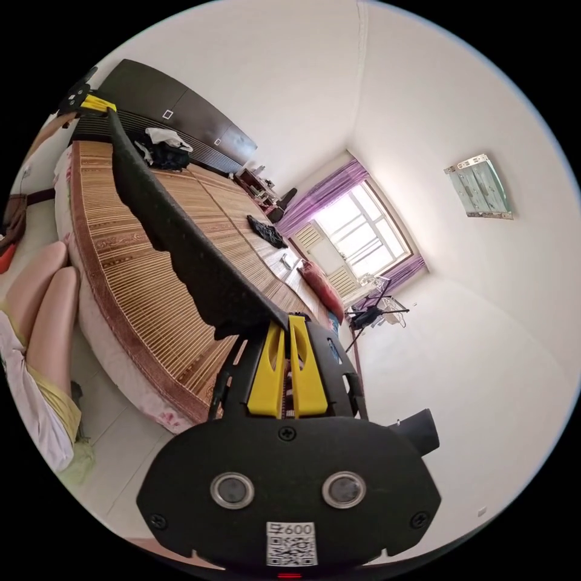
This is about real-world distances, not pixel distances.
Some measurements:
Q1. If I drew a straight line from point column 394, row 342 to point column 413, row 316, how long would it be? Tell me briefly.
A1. Looks like 0.80 m.

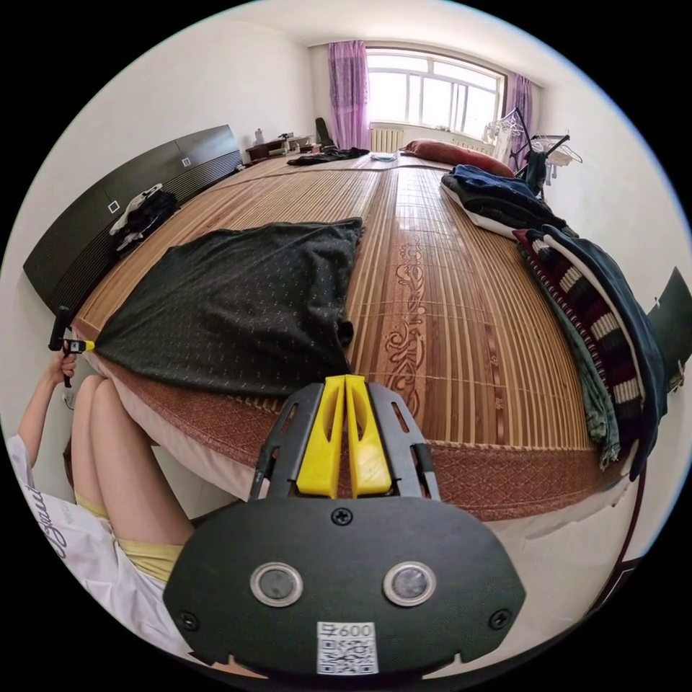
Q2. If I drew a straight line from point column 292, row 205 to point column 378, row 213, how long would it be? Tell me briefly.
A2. Looks like 0.31 m.

